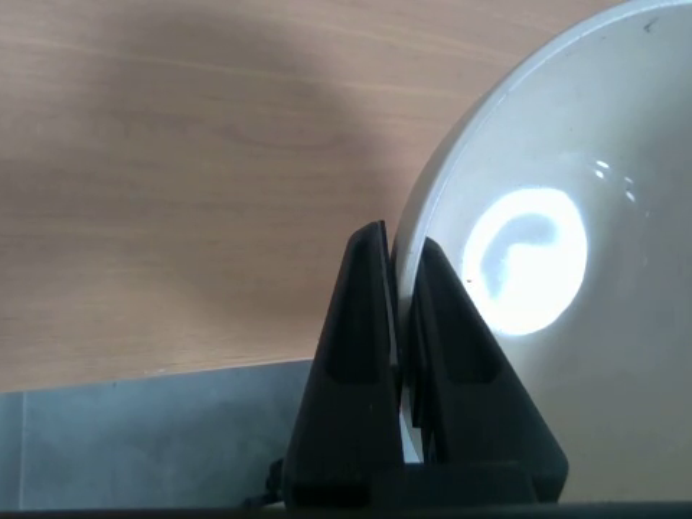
Q: Report the depth value at point (212, 294). Measure in cm. Number only.
A: 21.9
Q: Let me check the distance from point (18, 72) to point (162, 35). Measure in cm. Number only.
A: 6.5
Q: i need the depth for point (18, 72)
Measure in cm. Number only.
A: 20.8
Q: Depth estimate for point (159, 218), please. Measure in cm. Number only.
A: 21.8
Q: Find the distance between point (165, 124) and point (52, 284). Measure in cm. Number only.
A: 8.7
